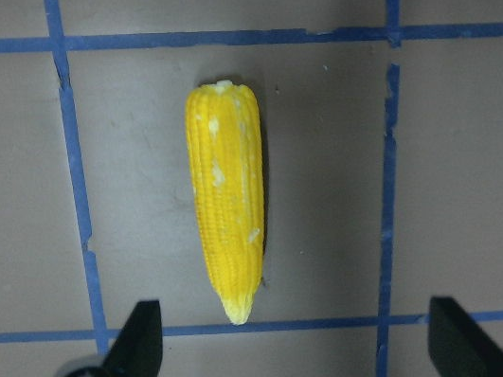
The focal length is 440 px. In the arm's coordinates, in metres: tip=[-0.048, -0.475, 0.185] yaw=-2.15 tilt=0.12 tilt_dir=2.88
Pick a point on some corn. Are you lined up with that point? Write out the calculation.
Corn: at (222, 112)
Spot straight below the gripper: (265, 173)
Error right in the picture ≈ -0.030 m
Error up in the picture ≈ 0.055 m
Picture right, in the arm's axes = (cos(yaw), sin(yaw)) = (cos(-2.15), sin(-2.15)) = (-0.547, -0.837)
Picture up, in the arm's axes = (-sin(yaw), cos(yaw)) = (0.837, -0.547)
Move = error right · picture right + error up · picture up = -0.030 · (-0.547, -0.837) + 0.055 · (0.837, -0.547) = (0.062, -0.005) m
Target = tip + move = (-0.048, -0.475) + (0.062, -0.005) = (0.014, -0.480) m
Length of the move = √(0.062² + (-0.005)²) = 0.062 m
Lined up (within 0.02 m)? 0.062 ≥ 0.02, so no
